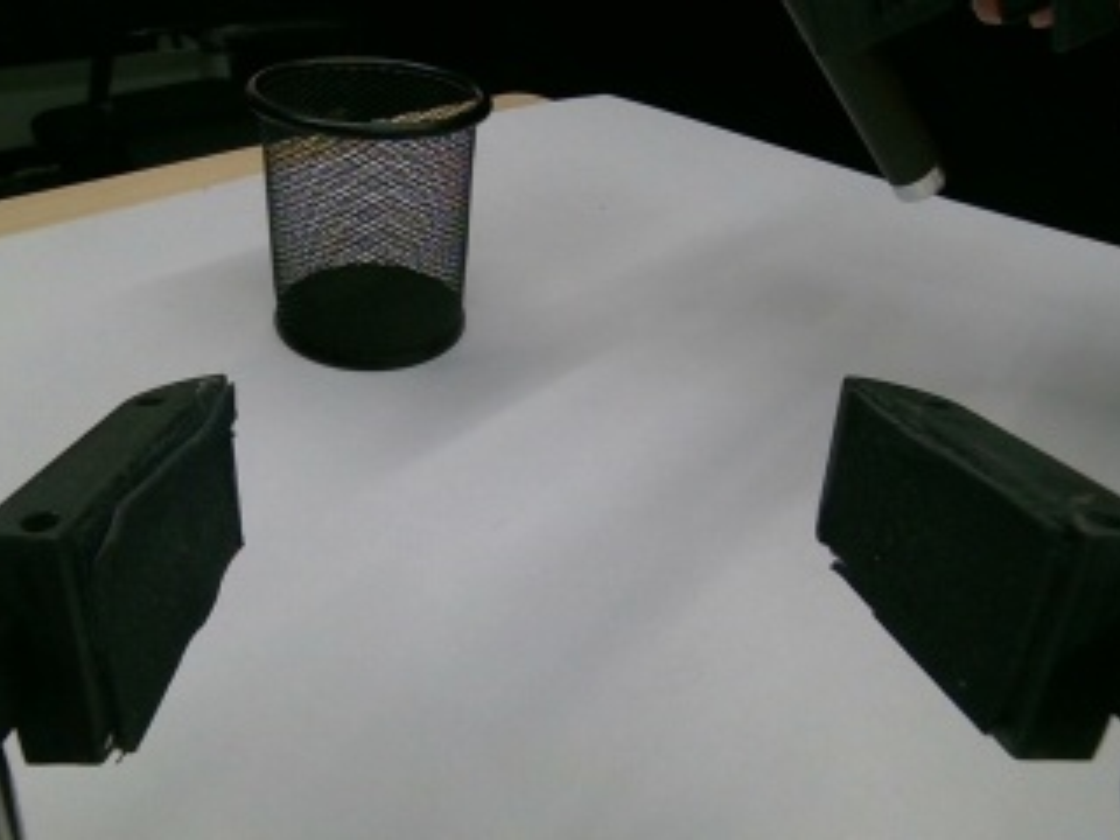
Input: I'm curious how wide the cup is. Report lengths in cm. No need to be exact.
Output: 8 centimetres
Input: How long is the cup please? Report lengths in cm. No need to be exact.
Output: 13 centimetres
